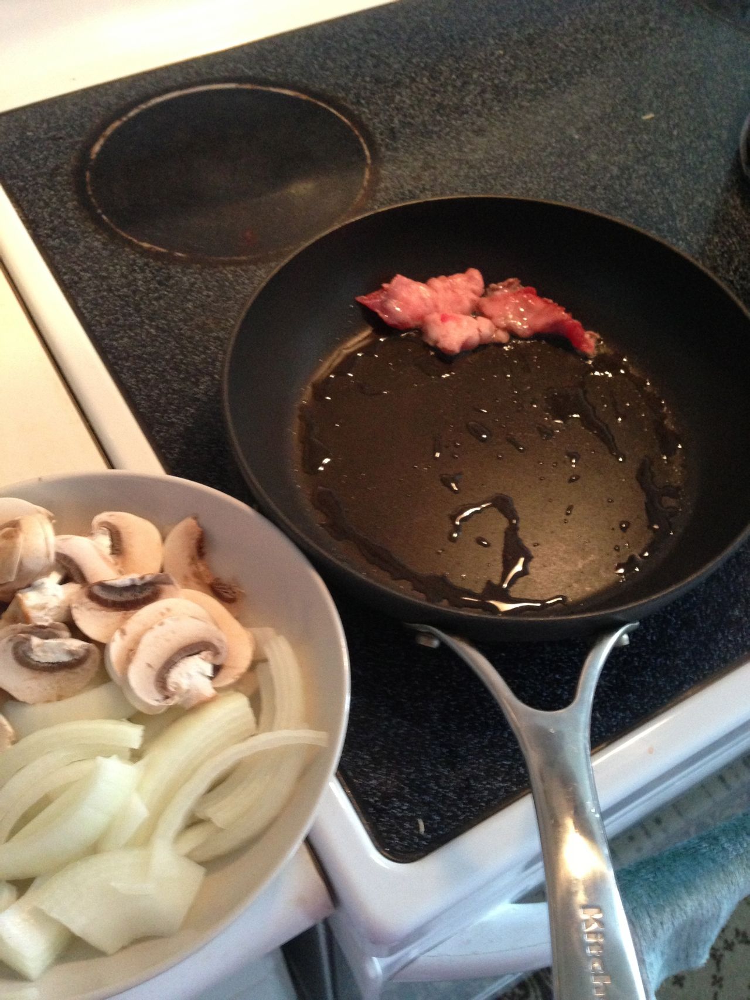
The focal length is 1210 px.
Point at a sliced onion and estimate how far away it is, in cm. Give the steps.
Position in the image: (270, 719)
Endpoints: (224, 825), (292, 649)
Size in pixels = sqrt((292 - 224)**2 + (825 - 649)**2) = 189 px
Physical size ~ 7.2 cm
Distance from the camera = focal length * physical size / size in pixels = 1210 * 7.2 / 189 = 46.1 cm
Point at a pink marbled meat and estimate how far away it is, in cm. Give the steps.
Position in the image: (463, 305)
Endpoints: (357, 297), (597, 333)
Size in pixels = sqrt((597 - 357)**2 + (333 - 297)**2) = 243 px
Physical size ~ 12.4 cm
Distance from the camera = focal length * physical size / size in pixels = 1210 * 12.4 / 243 = 61.7 cm
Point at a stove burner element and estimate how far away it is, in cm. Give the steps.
Position in the image: (227, 171)
Endpoints: (85, 181), (371, 163)
Size in pixels = sqrt((371 - 85)**2 + (181 - 163)**2) = 287 px
Physical size ~ 16.4 cm
Distance from the camera = focal length * physical size / size in pixels = 1210 * 16.4 / 287 = 69.1 cm
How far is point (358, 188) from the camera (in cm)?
69.1
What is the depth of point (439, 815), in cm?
47.8
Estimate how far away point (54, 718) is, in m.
0.45
